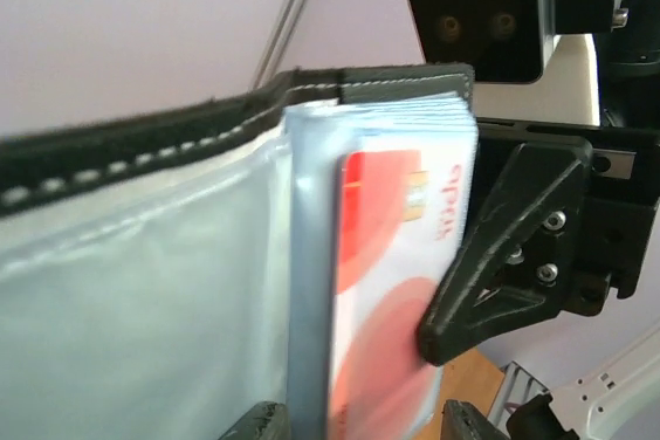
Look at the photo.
[request] Getting the grey-blue pocket @ (131, 337) to the big red circle @ (383, 337) means moving it which way on screen, right or left?
[reply] right
[request] When the grey-blue pocket @ (131, 337) is the comparison point, does the big red circle @ (383, 337) sit farther from the camera or closer to it?
[reply] farther
